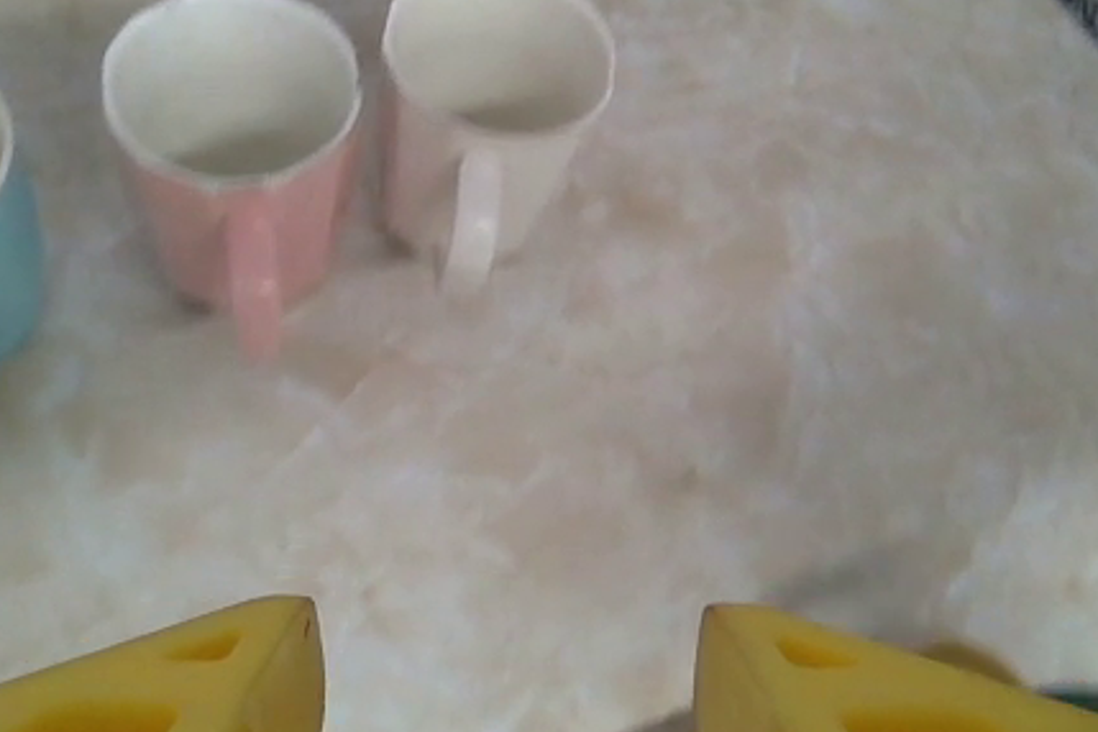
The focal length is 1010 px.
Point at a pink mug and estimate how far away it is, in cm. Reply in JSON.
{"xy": [231, 83], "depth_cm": 35.8}
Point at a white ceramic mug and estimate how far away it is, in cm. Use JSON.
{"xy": [500, 57], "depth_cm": 38.8}
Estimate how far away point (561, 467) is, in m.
0.397
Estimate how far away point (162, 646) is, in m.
0.079
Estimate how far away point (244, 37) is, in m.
0.349
